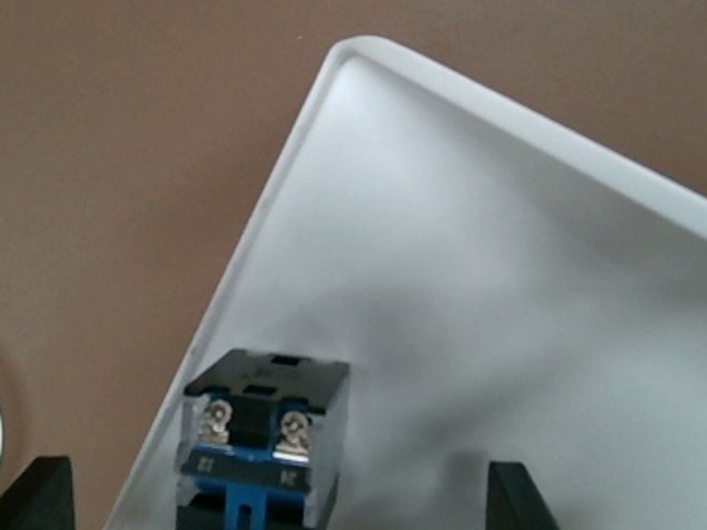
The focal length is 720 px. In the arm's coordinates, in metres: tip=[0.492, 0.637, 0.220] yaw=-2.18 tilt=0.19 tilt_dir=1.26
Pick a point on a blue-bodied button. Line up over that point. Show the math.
Blue-bodied button: at (256, 469)
Spot straight below the gripper: (287, 480)
Error right in the image: about -0.001 m
Error up in the image: about 0.014 m
Image right, in the arm's axes = (cos(yaw), sin(yaw)) = (cos(-2.18), sin(-2.18)) = (-0.572, -0.820)
Image up, in the arm's axes = (-sin(yaw), cos(yaw)) = (0.820, -0.572)
Move = error right * image right + error up * image up = -0.001 * (-0.572, -0.820) + 0.014 * (0.820, -0.572) = (0.012, -0.007) m
Goal = tip + move = (0.492, 0.637) + (0.012, -0.007) = (0.504, 0.630) m
Length of the move = sqrt(0.012^2 + (-0.007)^2) = 0.014 m
Lined up before the move (within 0.02 m)? 0.014 < 0.02, so yes
